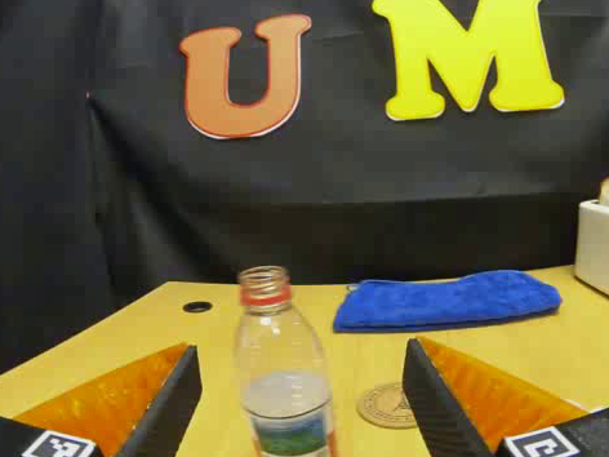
Estimate the camera's range to point (92, 74). (Unit: centimeters) 82.7 centimeters
What's the distance from my viewpoint to point (382, 87)? (Unit: centimeters) 72.2 centimeters
I'd like the distance from the camera to point (539, 27). (Unit: centimeters) 59.3 centimeters
Of the two, point (114, 301) and point (558, 296), which one is farther back? Point (114, 301)
Report the depth value at point (112, 209). (Unit: centimeters) 89.0 centimeters
How far is point (558, 296) away from point (112, 209)? (Unit: centimeters) 91.9 centimeters
